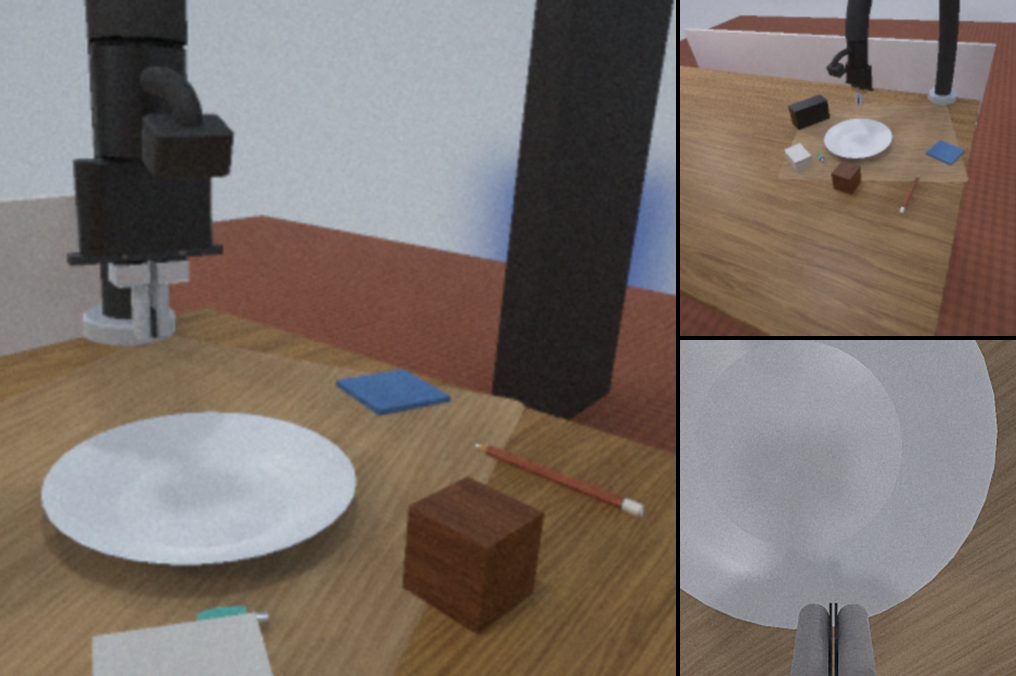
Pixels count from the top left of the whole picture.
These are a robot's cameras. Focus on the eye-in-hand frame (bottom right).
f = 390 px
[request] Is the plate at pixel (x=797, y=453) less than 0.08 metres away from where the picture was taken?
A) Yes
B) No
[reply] B) No
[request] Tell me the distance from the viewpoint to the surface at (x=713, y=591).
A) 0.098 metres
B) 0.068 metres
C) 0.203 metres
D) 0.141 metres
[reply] C) 0.203 metres
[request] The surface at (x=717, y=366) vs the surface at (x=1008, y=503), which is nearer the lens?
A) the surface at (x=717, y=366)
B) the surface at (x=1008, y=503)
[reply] A) the surface at (x=717, y=366)
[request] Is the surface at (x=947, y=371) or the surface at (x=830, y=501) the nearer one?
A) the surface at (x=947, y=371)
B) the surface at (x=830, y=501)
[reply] A) the surface at (x=947, y=371)
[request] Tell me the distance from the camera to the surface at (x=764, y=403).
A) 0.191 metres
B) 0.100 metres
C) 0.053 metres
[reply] A) 0.191 metres
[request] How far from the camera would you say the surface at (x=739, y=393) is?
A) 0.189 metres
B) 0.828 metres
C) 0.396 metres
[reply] A) 0.189 metres
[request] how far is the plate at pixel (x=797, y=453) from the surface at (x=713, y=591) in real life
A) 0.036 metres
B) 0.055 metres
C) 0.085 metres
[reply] C) 0.085 metres
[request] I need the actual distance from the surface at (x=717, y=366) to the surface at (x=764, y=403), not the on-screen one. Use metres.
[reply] 0.027 metres.
